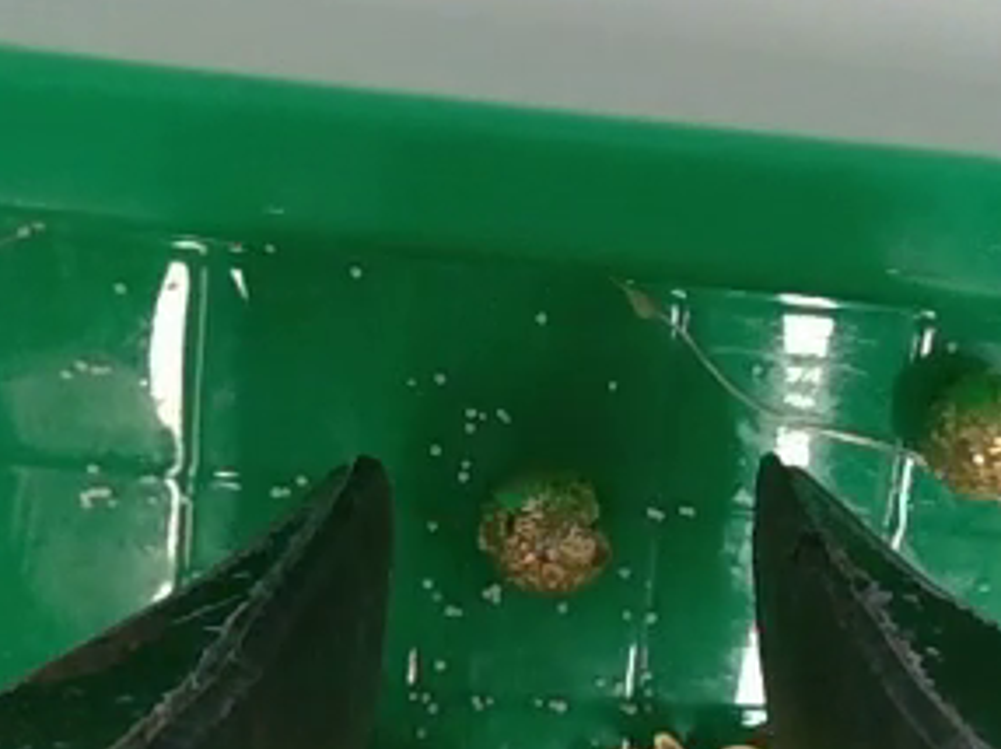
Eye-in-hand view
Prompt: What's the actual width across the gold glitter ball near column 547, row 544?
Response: approx. 1.4 cm

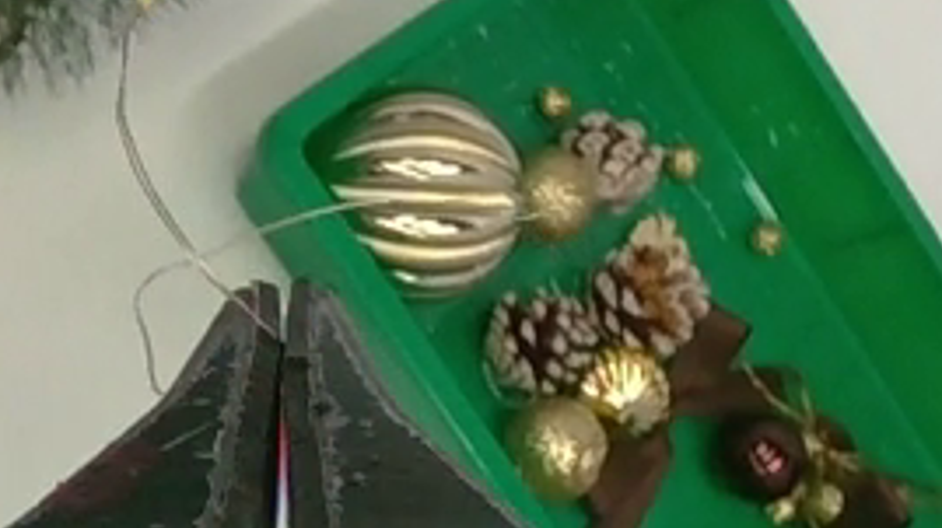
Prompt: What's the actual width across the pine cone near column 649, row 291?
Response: approx. 4.1 cm

